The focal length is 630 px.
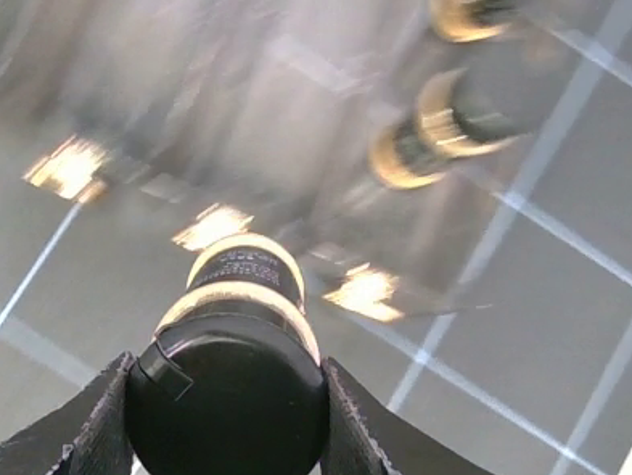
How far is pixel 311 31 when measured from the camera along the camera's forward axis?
0.380 meters

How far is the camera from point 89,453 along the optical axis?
0.087 m

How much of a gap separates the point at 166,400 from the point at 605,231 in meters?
0.348

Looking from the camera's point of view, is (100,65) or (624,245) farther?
(624,245)

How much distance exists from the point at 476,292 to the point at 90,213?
0.738 feet

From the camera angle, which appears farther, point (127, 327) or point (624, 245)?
point (624, 245)

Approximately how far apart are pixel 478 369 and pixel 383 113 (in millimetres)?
158

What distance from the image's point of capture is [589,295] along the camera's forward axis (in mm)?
392

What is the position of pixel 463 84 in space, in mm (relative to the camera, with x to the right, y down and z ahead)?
(60, -62, 274)

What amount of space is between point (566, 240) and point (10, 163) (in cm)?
32.5

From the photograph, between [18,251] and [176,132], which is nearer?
[18,251]

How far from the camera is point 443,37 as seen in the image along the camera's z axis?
39.5 centimetres

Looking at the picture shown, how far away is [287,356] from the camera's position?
121 millimetres

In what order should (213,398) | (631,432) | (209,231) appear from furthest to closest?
(631,432) > (209,231) > (213,398)

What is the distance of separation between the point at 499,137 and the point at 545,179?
133 millimetres

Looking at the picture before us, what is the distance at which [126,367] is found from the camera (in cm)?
12.6

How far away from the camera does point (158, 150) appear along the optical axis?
1.149 ft

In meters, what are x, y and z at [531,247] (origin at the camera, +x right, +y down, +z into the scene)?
(0.126, 0.006, 0.389)

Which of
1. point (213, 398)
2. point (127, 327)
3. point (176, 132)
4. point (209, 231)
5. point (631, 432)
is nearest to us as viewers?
point (213, 398)

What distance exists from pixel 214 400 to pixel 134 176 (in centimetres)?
24.9

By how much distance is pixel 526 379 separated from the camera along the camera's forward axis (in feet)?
1.235

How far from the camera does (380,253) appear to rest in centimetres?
36.8

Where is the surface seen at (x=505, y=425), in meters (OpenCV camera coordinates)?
(0.109, 0.109, 0.370)
